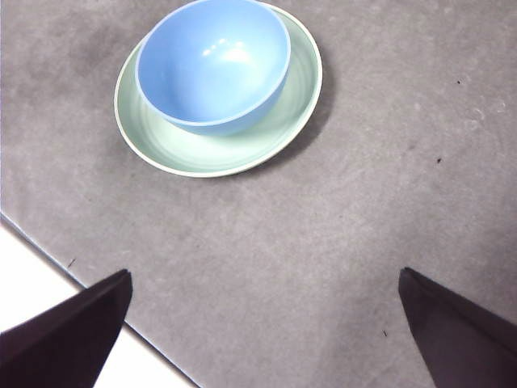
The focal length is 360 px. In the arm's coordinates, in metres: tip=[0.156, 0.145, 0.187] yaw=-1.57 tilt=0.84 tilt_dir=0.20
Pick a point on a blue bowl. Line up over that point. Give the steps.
Blue bowl: at (212, 62)
Going straight down, the gripper lands at: (311, 328)
Error right in the image ≈ -0.087 m
Error up in the image ≈ 0.251 m
Image right, in the arm's axes = (cos(yaw), sin(yaw)) = (cos(-1.57), sin(-1.57)) = (0.001, -1.000)
Image up, in the arm's axes = (-sin(yaw), cos(yaw)) = (1.000, 0.001)
Move = error right × image right + error up × image up = -0.087 × (0.001, -1.000) + 0.251 × (1.000, 0.001) = (0.251, 0.087) m
New position = tip + move = (0.156, 0.145) + (0.251, 0.087) = (0.407, 0.232) m
Length of the move = √(0.251² + 0.087²) = 0.266 m
Lined up already (within 0.02 m)? 0.266 ≥ 0.02, so no
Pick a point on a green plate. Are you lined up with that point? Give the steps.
Green plate: at (182, 153)
Going straight down, the gripper lands at: (311, 328)
Error right in the image ≈ -0.114 m
Error up in the image ≈ 0.155 m
Image right, in the arm's axes = (cos(yaw), sin(yaw)) = (cos(-1.57), sin(-1.57)) = (0.001, -1.000)
Image up, in the arm's axes = (-sin(yaw), cos(yaw)) = (1.000, 0.001)
Move = error right × image right + error up × image up = -0.114 × (0.001, -1.000) + 0.155 × (1.000, 0.001) = (0.155, 0.114) m
New position = tip + move = (0.156, 0.145) + (0.155, 0.114) = (0.311, 0.259) m
Length of the move = √(0.155² + 0.114²) = 0.192 m
Lined up (within 0.02 m)? 0.192 ≥ 0.02, so no
